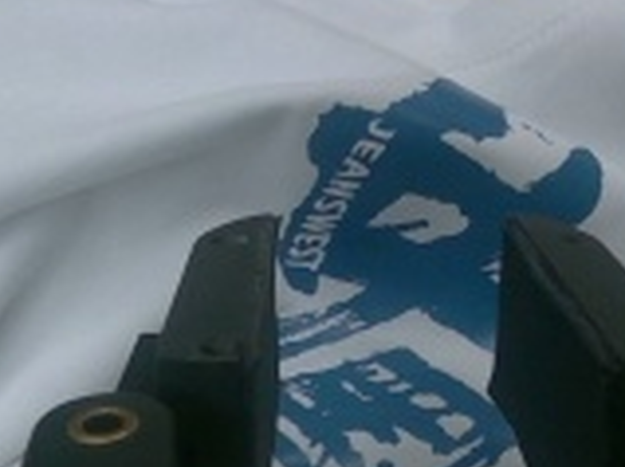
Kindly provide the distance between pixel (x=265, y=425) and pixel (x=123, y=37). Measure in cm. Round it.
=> 7cm or so.
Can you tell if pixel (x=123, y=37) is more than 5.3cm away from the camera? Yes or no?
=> Yes
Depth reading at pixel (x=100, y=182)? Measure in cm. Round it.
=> Its depth is about 10cm.
